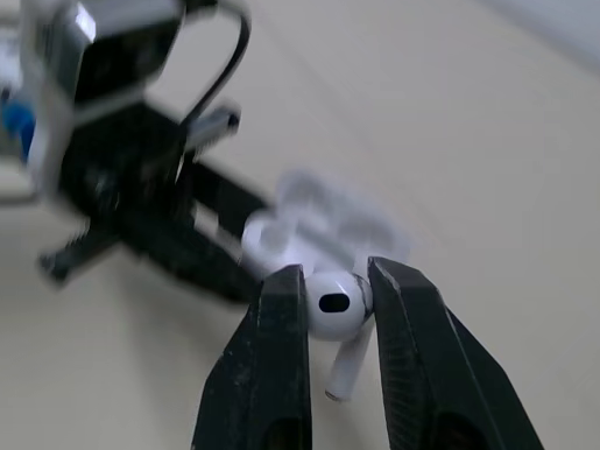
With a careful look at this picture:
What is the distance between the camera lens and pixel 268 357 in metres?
0.066

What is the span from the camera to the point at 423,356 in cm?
6.5

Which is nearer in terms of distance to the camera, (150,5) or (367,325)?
(367,325)

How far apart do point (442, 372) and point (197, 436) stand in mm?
34

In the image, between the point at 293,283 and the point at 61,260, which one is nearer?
the point at 293,283

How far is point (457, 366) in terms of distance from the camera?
0.210 feet

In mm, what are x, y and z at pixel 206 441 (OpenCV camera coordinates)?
(-12, 28, 58)

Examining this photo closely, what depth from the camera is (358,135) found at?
16.67 inches

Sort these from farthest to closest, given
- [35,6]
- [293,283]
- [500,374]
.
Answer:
[35,6], [293,283], [500,374]

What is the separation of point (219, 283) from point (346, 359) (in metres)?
0.061

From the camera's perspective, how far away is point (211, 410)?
62 millimetres

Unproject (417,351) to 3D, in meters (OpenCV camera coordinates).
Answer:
(0.017, 0.018, 0.066)

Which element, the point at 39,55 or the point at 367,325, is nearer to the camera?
the point at 367,325

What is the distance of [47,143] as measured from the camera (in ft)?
0.588

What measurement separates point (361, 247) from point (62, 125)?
12.2cm

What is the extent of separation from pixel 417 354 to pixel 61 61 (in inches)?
5.72

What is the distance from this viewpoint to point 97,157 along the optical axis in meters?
0.177

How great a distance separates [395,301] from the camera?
8.0 cm

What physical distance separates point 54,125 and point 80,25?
0.170 feet

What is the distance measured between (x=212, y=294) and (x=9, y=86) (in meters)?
0.135

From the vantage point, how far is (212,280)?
0.535 ft

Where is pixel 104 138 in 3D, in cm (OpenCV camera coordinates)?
(-7.7, -3.4, 18.0)

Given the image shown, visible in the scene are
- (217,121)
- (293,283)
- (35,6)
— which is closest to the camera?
(293,283)
